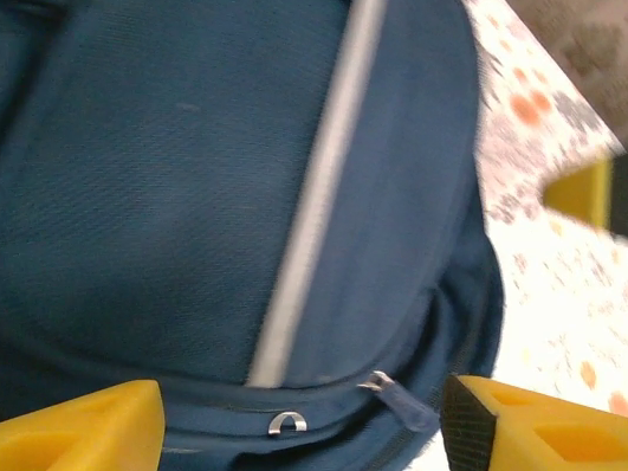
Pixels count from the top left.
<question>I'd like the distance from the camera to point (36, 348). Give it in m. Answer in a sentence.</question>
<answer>I'd estimate 0.133 m.</answer>
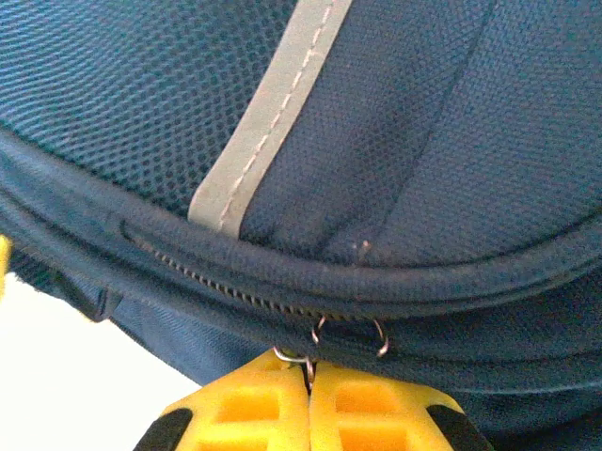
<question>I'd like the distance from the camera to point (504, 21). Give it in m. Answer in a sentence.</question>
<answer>I'd estimate 0.071 m.</answer>
